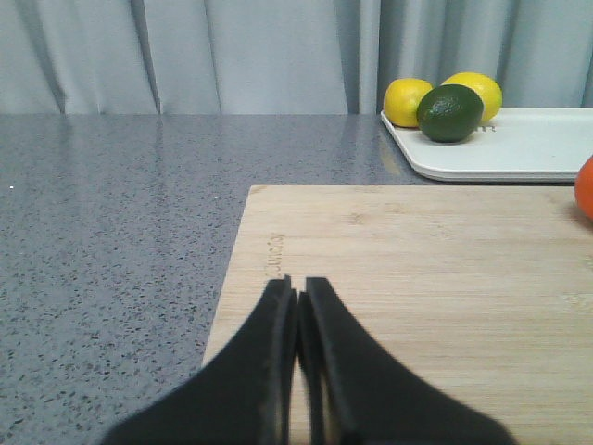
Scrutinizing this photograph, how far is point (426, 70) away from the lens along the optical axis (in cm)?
70.3

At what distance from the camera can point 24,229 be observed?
339 mm

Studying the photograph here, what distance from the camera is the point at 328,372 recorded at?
7.5 cm

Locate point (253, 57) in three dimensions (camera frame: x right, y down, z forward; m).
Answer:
(-0.063, -0.208, 0.653)

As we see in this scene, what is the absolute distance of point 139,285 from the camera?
27.1 centimetres

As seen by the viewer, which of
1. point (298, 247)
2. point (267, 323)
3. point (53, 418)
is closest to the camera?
point (267, 323)

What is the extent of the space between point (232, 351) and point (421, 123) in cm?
48.5

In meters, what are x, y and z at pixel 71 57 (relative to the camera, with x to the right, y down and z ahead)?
(-0.314, -0.201, 0.639)

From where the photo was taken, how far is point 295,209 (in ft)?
1.093

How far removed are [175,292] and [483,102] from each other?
42.6cm

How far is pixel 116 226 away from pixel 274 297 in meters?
0.266

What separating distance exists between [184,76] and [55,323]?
1.584 ft

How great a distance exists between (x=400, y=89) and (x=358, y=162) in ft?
0.522

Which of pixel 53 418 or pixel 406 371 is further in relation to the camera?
pixel 53 418

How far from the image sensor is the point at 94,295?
26.1 centimetres

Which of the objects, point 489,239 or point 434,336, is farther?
point 489,239

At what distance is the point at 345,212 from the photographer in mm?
326

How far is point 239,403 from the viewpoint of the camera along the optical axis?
0.209ft

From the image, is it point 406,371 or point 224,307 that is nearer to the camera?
point 406,371

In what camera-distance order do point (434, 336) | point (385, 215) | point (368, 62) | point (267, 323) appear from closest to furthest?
point (267, 323) → point (434, 336) → point (385, 215) → point (368, 62)

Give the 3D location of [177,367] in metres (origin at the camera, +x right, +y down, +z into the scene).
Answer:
(-0.055, 0.076, 0.209)

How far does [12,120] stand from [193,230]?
0.460 m

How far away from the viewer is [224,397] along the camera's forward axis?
6.5 cm
